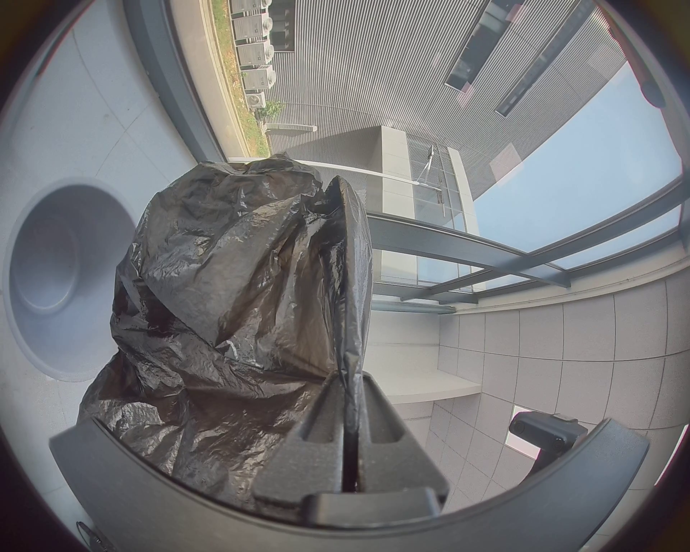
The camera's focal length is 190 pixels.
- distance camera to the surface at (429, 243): 927 mm
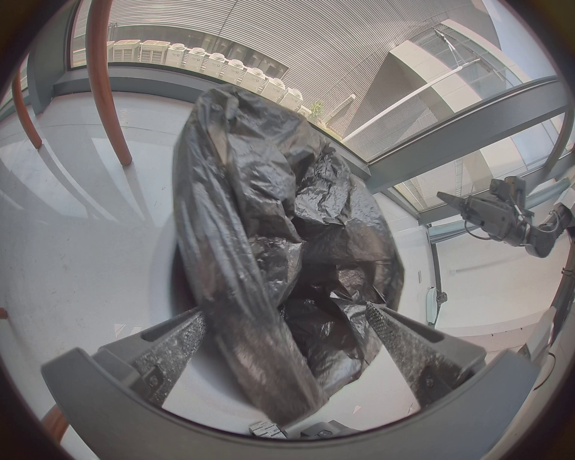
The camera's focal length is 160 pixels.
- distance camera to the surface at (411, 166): 586 mm
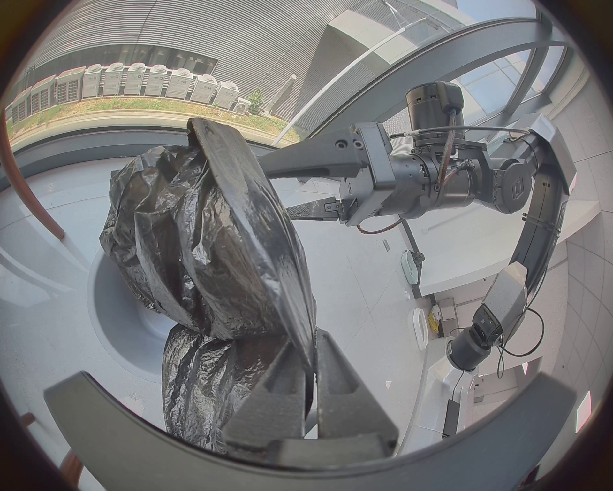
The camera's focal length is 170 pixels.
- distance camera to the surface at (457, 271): 1547 mm
